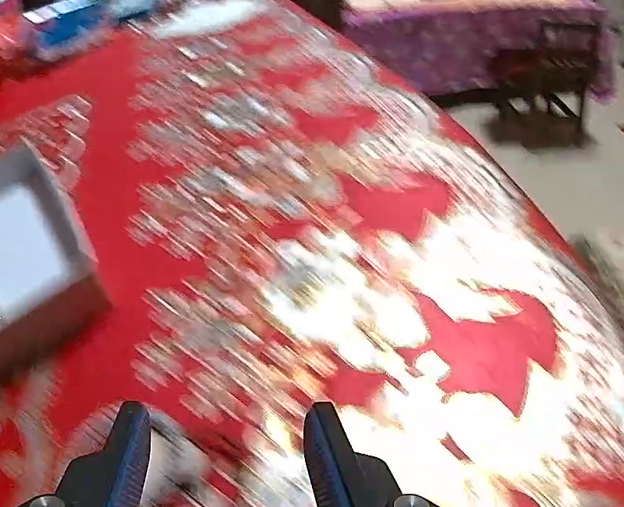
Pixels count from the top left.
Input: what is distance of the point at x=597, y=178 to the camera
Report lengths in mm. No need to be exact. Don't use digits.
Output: one thousand four hundred eighty-one millimetres
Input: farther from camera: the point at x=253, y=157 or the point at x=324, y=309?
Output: the point at x=253, y=157
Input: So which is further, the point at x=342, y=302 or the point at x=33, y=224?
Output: the point at x=33, y=224
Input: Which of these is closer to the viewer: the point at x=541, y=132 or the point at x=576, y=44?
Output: the point at x=576, y=44
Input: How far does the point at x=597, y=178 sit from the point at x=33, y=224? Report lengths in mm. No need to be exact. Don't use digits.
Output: one thousand seven hundred sixteen millimetres
